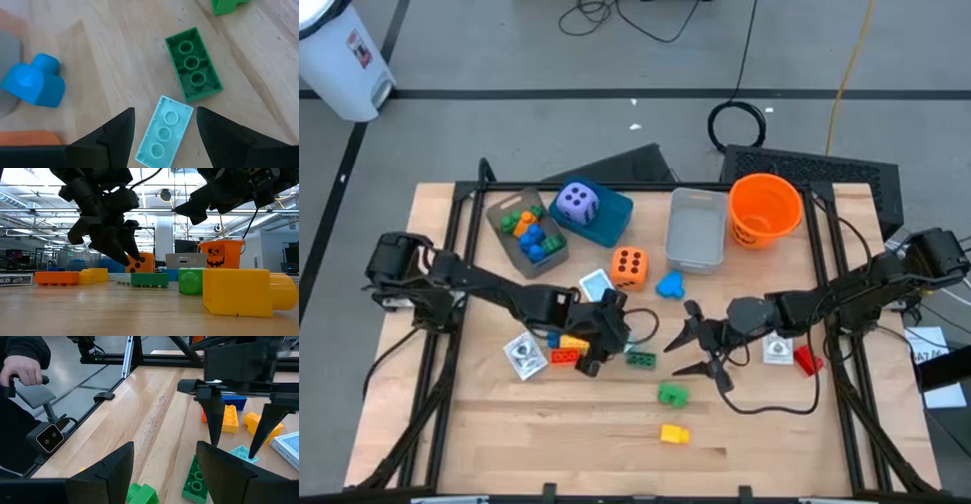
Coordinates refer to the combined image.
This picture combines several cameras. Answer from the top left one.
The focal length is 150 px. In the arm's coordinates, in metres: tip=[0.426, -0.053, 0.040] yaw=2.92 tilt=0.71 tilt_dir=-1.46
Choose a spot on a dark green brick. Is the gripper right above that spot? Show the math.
Dark green brick: at (194, 63)
Spot straight below the gripper: (170, 116)
Error right in the picture ≈ 0.025 m
Error up in the picture ≈ 0.048 m
Picture right, in the arm's axes = (cos(yaw), sin(yaw)) = (cos(2.92), sin(2.92)) = (-0.976, 0.220)
Picture up, in the arm's axes = (-sin(yaw), cos(yaw)) = (-0.220, -0.976)
Move = error right · picture right + error up · picture up = 0.025 · (-0.976, 0.220) + 0.048 · (-0.220, -0.976) = (-0.035, -0.041) m
Target = tip + move = (0.426, -0.053) + (-0.035, -0.041) = (0.391, -0.094) m
Distance to move = √((-0.035)² + (-0.041)²) = 0.054 m
Lined up (within 0.02 m)? 0.054 ≥ 0.02, so no
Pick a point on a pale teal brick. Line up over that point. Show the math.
Pale teal brick: at (164, 134)
Spot straight below the gripper: (170, 116)
Error right in the picture ≈ -0.007 m
Error up in the picture ≈ -0.016 m
Picture right, in the arm's axes = (cos(yaw), sin(yaw)) = (cos(2.92), sin(2.92)) = (-0.976, 0.220)
Picture up, in the arm's axes = (-sin(yaw), cos(yaw)) = (-0.220, -0.976)
Move = error right · picture right + error up · picture up = -0.007 · (-0.976, 0.220) + (-0.016) · (-0.220, -0.976) = (0.010, 0.014) m
Target = tip + move = (0.426, -0.053) + (0.010, 0.014) = (0.436, -0.039) m
Distance to move = √(0.010² + 0.014²) = 0.017 m
Lined up already (within 0.02 m)? 0.017 < 0.02, so yes
